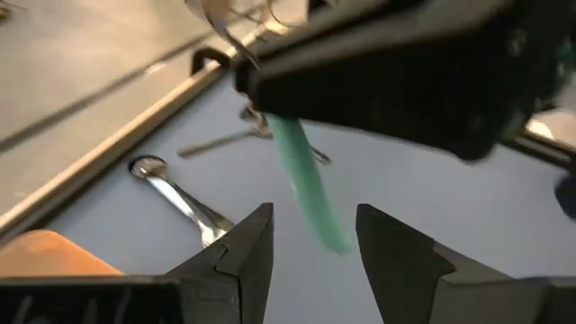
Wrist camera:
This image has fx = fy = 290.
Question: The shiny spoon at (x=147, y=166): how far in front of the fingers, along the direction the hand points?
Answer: 241 millimeters

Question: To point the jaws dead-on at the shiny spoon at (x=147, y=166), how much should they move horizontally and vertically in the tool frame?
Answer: Left 189 millimeters; down 70 millimeters

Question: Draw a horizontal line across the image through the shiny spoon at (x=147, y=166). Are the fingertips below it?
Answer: Yes

